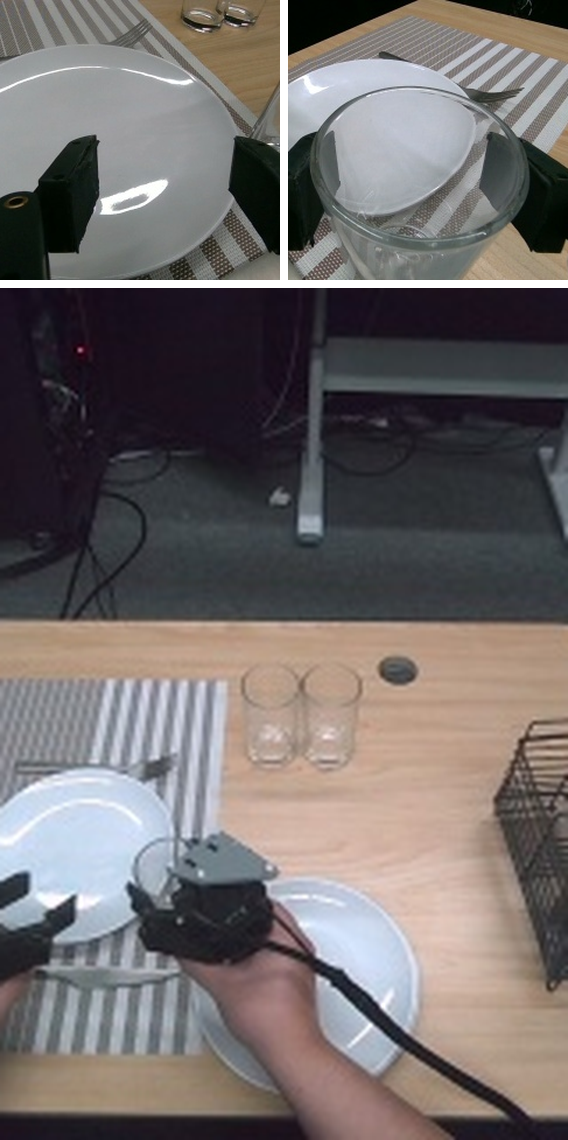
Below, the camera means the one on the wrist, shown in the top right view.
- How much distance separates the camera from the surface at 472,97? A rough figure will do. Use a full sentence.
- The estimated depth of the surface at 472,97 from the camera is 28 cm.
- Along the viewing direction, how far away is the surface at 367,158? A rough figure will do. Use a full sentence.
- In this image, the depth of the surface at 367,158 is roughly 11 cm.
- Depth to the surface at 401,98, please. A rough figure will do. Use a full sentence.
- The scene depth at the surface at 401,98 is 10 cm.
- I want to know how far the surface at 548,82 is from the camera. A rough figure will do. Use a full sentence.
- From where the picture was taken, the surface at 548,82 is about 31 cm away.
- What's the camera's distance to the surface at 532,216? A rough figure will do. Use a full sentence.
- Seen from the camera, the surface at 532,216 lies at a depth of 8 cm.
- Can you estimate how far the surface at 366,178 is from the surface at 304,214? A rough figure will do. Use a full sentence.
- The estimated distance from the surface at 366,178 to the surface at 304,214 is 5 cm.
